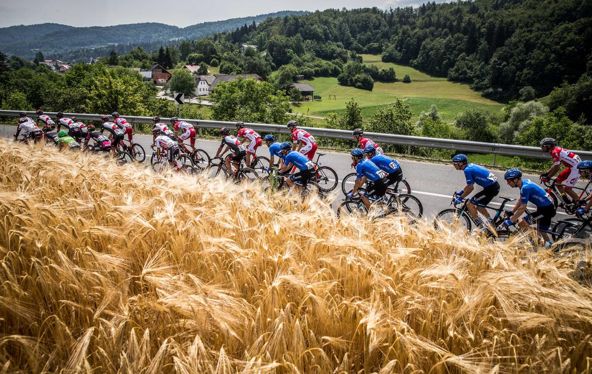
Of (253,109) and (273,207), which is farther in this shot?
(253,109)

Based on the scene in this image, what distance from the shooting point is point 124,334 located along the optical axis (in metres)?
1.80

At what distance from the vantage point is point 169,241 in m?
2.80

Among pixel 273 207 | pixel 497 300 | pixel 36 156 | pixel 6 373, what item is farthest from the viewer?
pixel 36 156

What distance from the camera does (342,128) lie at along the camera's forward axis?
1262 inches

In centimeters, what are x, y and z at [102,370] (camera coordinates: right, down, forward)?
(-88, 84, 161)

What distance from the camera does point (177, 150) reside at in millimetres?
11680

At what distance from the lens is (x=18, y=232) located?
253 cm

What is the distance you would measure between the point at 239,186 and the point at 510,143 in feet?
219

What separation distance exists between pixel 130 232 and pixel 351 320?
6.22 feet

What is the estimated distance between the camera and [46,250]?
240 centimetres

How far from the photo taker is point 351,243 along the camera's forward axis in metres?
2.63

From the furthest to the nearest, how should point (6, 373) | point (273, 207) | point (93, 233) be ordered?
1. point (273, 207)
2. point (93, 233)
3. point (6, 373)

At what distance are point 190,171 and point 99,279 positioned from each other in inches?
352

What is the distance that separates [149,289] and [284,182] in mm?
7312

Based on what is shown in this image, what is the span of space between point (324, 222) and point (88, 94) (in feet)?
150

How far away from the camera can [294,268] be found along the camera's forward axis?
89.2 inches

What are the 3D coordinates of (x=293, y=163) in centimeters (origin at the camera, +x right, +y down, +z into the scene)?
(-6, -64, 955)

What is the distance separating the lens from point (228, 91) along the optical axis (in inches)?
2090

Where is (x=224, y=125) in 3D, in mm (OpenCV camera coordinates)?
(-4019, -3439, 19719)

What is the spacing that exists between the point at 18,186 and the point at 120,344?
10.1ft

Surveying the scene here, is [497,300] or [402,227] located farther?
[402,227]

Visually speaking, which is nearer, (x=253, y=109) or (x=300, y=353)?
(x=300, y=353)
